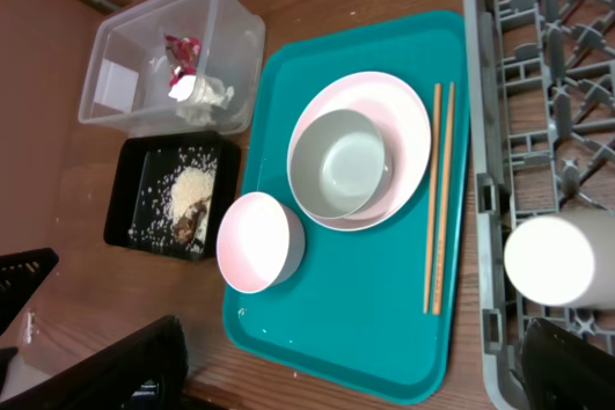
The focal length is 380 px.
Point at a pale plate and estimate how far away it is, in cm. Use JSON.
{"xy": [370, 92], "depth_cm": 43.7}
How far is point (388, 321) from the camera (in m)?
0.39
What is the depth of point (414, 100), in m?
0.40
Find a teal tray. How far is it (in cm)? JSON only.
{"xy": [338, 323], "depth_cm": 42.0}
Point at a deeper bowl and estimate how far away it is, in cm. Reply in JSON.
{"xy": [341, 159], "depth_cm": 44.8}
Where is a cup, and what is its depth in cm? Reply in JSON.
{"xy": [578, 253], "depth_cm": 21.4}
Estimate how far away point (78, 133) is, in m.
0.85
